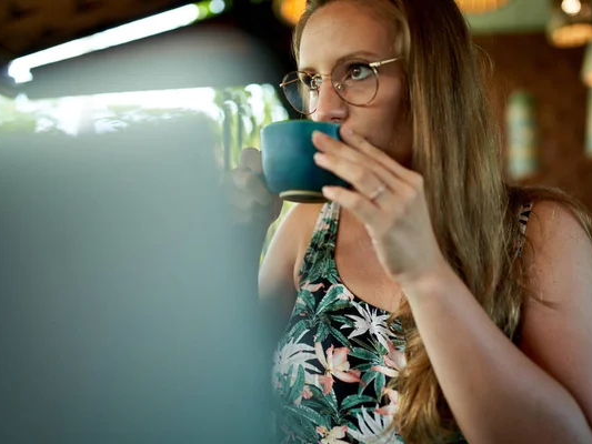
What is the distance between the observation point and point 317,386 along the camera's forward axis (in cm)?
107

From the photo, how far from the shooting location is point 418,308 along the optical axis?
768 millimetres

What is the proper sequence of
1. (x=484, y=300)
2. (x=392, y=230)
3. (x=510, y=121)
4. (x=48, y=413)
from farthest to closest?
(x=510, y=121)
(x=484, y=300)
(x=392, y=230)
(x=48, y=413)

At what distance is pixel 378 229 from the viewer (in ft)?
2.32

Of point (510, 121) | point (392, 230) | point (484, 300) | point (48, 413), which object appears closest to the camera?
point (48, 413)

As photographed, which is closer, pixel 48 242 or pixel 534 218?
pixel 48 242

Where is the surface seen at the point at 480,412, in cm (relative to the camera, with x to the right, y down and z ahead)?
(23, 24, 80)

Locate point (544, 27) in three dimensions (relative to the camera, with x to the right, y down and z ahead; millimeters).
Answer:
(2622, -2054, 6809)

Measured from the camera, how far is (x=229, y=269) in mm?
667

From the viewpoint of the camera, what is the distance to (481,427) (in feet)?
2.68

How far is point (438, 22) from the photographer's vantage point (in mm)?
1053

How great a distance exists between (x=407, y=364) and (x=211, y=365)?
434 mm

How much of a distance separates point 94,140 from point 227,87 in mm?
279

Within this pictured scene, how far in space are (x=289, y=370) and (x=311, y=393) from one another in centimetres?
6

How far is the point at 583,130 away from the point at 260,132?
6.73 m

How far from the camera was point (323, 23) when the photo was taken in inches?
41.7

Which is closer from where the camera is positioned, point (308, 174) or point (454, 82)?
point (308, 174)

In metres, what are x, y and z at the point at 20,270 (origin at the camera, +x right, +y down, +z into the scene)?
(-0.25, 0.04, 0.60)

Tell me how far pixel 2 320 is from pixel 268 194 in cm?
55

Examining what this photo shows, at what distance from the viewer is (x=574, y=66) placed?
6.79 m

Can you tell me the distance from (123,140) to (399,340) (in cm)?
60

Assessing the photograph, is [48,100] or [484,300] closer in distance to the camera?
[48,100]

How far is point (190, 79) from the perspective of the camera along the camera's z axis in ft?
2.51
